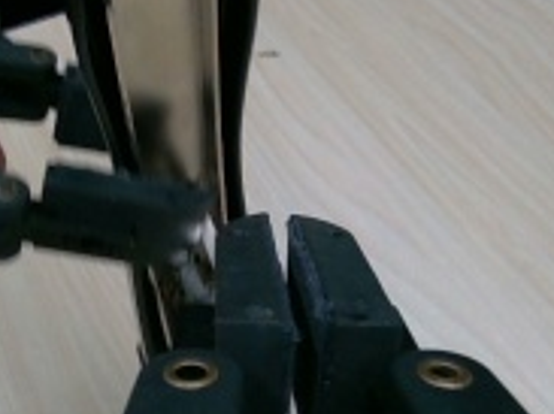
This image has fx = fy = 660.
Looking at the point at (452,131) and the point at (316,264), the one further back is the point at (452,131).
Looking at the point at (337,279) and the point at (43,77), the one further back is the point at (43,77).
Looking at the point at (1,327) and the point at (328,213), the one further back is the point at (328,213).
Seen from the camera, the point at (325,315) lies at a depth of 0.079 m.
